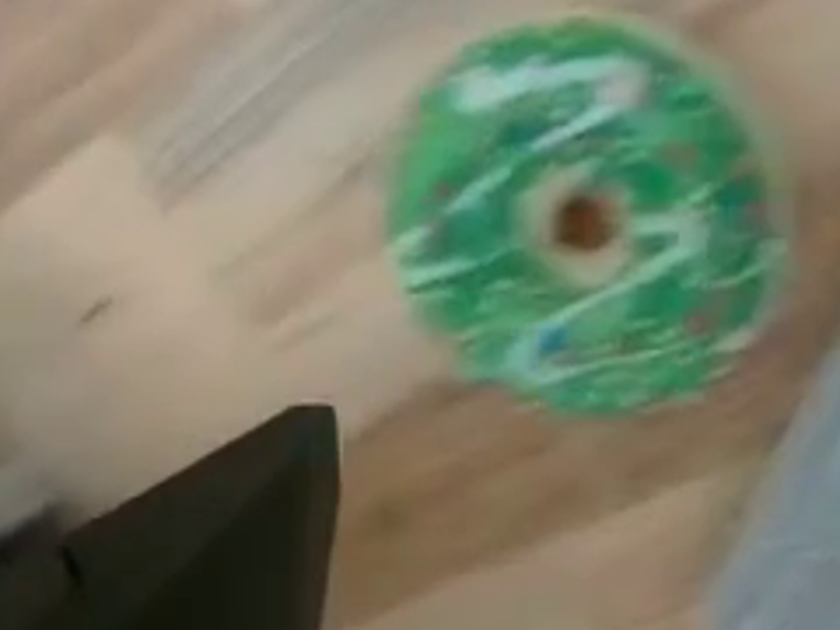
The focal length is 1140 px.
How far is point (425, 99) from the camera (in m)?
0.14
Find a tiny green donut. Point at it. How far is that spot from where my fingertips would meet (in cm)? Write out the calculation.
Where the fingertips would meet: pixel (624, 459), depth ≈ 11.0 cm
Tiny green donut: pixel (586, 201), depth ≈ 13.8 cm
Forward = object depth - fingertip depth = 13.8 - 11.0 = 2.8 cm
Right of the fingertips ≈ -0.2 cm
Down from the fingertips ≈ -2.6 cm
Total distance = sqrt(forward^2 + right^2 + down^2) = sqrt(2.8^2 + (-0.2)^2 + (-2.6)^2) = 3.8 cm
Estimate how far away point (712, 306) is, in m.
0.14
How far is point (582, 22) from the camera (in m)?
0.14
